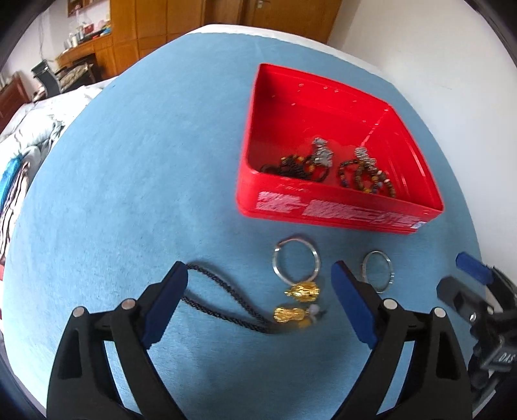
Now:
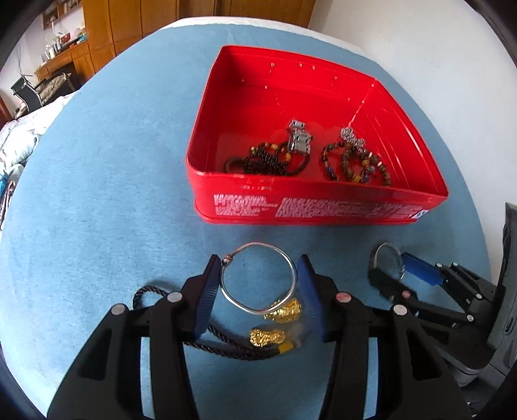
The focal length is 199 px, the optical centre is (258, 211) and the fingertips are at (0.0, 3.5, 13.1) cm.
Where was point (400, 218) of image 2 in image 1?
[401, 227]
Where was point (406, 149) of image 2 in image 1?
[411, 169]
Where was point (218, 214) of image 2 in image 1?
[257, 209]
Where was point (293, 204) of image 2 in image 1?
[318, 205]
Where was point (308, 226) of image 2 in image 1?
[326, 226]
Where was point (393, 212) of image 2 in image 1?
[395, 220]
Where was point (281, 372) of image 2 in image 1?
[298, 347]
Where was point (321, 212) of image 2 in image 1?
[337, 214]
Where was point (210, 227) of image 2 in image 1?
[247, 219]
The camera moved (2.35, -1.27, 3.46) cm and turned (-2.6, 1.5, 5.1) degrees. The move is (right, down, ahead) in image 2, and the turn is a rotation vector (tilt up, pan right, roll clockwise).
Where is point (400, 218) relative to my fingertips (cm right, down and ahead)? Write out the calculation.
Same point in image 1: (401, 227)
Lens distortion: significant, but it mostly cancels in the depth
Corrected for the turn = (401, 227) rotated by (2.6, -1.5, -5.1) degrees = (394, 205)
Shift in y = 205 - 218 = -13 px
Pixels from centre = 205 - 211 = -6 px
Depth = (focal length · move down - pixels from centre · move ahead) / shift = (199 · (-1.27) - (-6) · 3.46) / (-13) = (-252.73 - (-20.76)) / (-13) = -231.97 / (-13) = 17.8 cm
Right of the camera ≈ 15.6 cm
Down from the camera ≈ 0.8 cm
From the fingertips = (right, down, depth) - fingertips = (15.6, 0.8, 17.8) - (0.0, 3.5, 13.1) = (15.6, -2.7, 4.7) cm
Between the fingers? no
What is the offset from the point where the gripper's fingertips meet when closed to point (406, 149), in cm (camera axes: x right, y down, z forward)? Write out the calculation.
Same point in image 1: (411, 169)
Lens distortion: too large to triangulate
Depth by eye ≈ 19.8 cm
Right of the camera ≈ 19.5 cm
Down from the camera ≈ -8.2 cm
From the fingertips = (right, down, depth) - fingertips = (19.5, -8.2, 19.8) - (0.0, 3.5, 13.1) = (19.5, -11.7, 6.7) cm
Between the fingers? no
